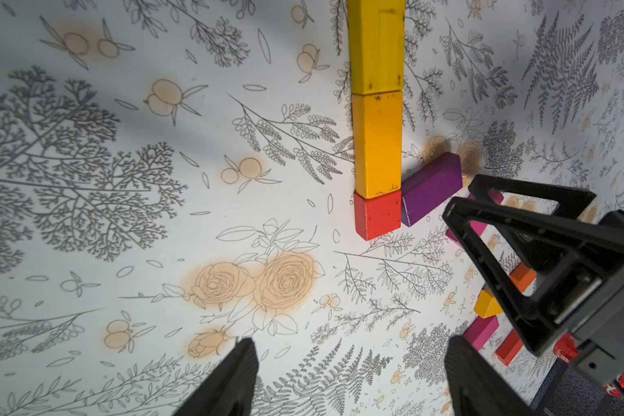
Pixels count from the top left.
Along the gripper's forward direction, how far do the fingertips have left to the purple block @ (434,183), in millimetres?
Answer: I'd say 124 millimetres.
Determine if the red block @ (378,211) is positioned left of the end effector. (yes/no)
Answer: no
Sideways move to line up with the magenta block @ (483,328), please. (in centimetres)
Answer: Should be 16.8 centimetres right.
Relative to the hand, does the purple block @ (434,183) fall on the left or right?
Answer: Right, judging by the image.
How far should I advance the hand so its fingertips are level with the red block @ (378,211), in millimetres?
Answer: Roughly 97 millimetres ahead of the tips.
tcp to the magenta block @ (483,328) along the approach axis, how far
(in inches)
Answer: 6.7 inches or so.
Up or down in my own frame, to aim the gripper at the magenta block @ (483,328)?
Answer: Move down.
